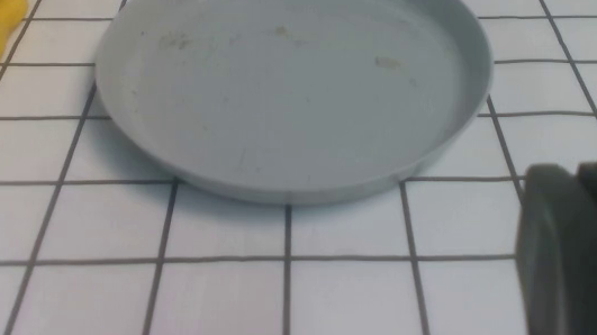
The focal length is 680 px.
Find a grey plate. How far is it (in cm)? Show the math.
Pixel: (297, 78)
Edges: (96, 75), (491, 75)
Apparent size = 491 - 96 = 395 px
True size ~ 19.0 cm
Distance = focal length * true size / apparent size = 680 * 19.0 / 395 = 32.7 cm
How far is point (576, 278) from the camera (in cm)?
8.0
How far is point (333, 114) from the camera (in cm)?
33.1
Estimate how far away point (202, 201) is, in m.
0.292
